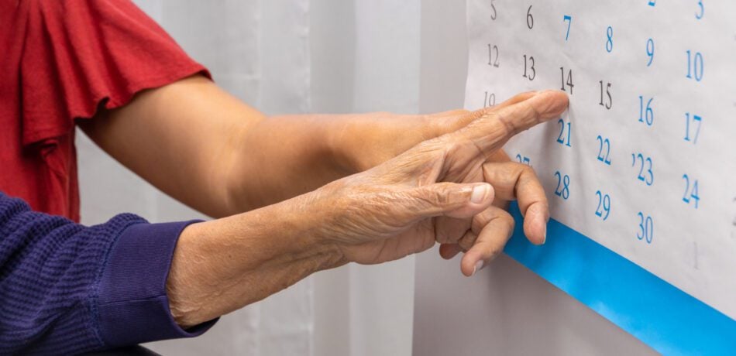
Question: Any idea how wide the ribbed cuff is? Tell me briefly.
Answer: I'd say 86 mm.

Question: Report the depth value at the ribbed cuff. Tell me briefly.
Answer: The camera is 809 mm from the ribbed cuff.

